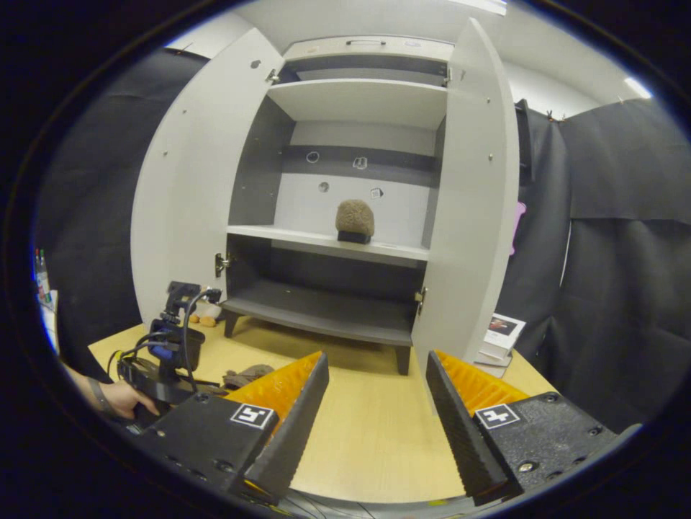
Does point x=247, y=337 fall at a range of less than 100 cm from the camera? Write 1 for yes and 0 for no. 1
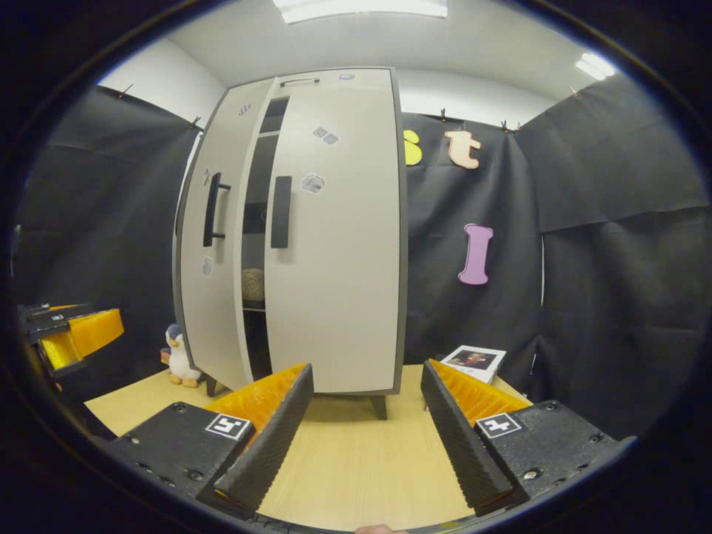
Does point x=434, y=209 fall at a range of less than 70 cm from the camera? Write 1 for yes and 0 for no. 0
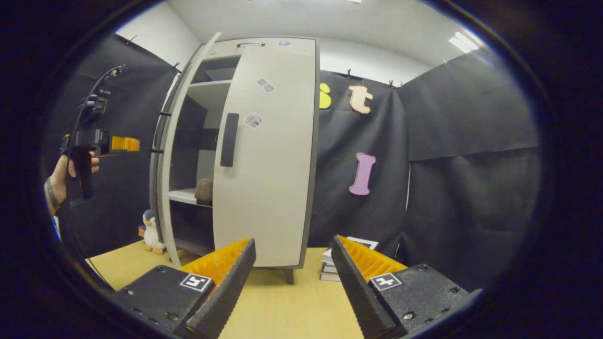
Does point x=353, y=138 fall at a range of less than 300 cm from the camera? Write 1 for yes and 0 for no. 1
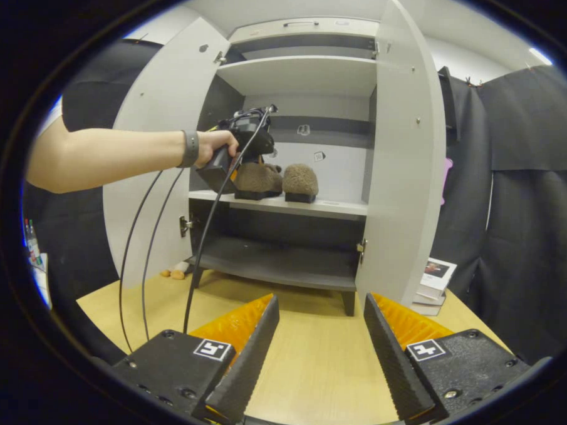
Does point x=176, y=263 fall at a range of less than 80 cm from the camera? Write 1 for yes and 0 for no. 1
